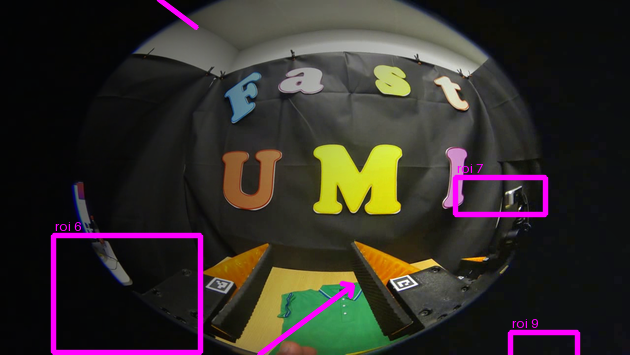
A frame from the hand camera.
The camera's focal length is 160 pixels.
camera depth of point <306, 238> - 58.2 centimetres
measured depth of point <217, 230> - 61.8 centimetres
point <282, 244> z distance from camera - 59.0 centimetres
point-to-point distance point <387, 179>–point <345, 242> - 32.8 centimetres
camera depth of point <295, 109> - 64.5 centimetres
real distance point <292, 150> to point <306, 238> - 40.6 centimetres
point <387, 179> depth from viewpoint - 55.6 centimetres
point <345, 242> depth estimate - 57.4 centimetres
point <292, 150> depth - 61.6 centimetres
